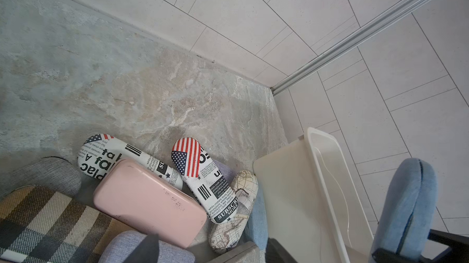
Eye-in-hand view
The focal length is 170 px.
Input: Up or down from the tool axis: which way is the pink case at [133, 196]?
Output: down
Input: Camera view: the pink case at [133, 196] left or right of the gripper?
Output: left
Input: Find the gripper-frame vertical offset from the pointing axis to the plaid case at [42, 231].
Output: 0.057m down
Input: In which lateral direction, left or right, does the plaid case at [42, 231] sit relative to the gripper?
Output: left
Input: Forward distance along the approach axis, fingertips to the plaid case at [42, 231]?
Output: 0.048m
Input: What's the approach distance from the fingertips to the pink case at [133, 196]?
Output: 0.114m
